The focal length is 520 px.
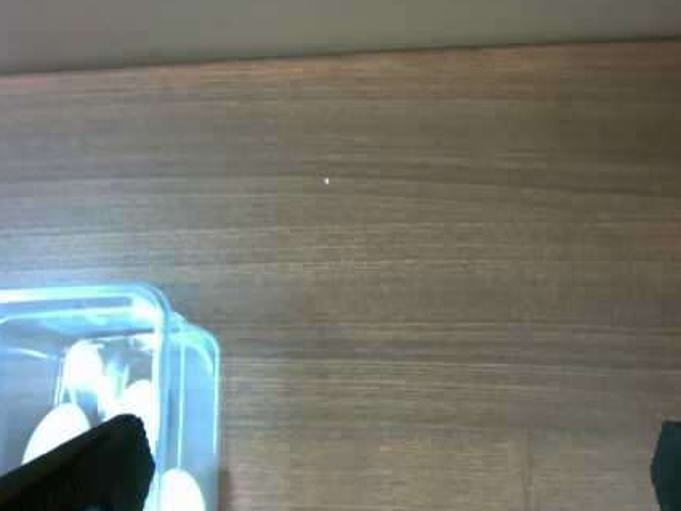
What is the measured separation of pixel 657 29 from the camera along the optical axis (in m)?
0.368

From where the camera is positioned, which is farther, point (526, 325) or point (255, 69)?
point (255, 69)

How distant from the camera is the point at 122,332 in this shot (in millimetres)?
366

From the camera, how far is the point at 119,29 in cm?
40.5

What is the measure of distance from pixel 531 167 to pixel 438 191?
7.0cm

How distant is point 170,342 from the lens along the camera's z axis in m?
0.281

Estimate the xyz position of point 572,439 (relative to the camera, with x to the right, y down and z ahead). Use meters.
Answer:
(0.146, 0.116, 0.311)

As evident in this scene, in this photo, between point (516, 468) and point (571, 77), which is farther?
point (571, 77)

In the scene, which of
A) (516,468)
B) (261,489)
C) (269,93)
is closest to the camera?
(516,468)

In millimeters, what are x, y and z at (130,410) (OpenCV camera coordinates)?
(-135, 101, 356)

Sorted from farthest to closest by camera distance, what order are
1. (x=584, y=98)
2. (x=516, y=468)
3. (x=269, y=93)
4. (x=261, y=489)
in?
(x=269, y=93)
(x=584, y=98)
(x=261, y=489)
(x=516, y=468)

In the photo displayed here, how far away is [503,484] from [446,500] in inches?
1.46

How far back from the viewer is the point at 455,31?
38.5 centimetres

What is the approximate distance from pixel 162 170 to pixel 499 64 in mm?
268

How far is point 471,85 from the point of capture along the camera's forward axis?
38.7 cm

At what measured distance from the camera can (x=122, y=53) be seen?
428mm

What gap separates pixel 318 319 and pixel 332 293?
2.0cm

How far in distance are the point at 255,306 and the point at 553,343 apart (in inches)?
7.95

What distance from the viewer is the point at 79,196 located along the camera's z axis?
409 mm

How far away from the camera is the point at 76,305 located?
0.956ft

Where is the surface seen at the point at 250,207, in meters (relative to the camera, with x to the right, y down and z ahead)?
(-0.064, -0.035, 0.386)

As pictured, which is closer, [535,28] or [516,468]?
[516,468]

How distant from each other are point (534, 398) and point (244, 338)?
0.641 feet
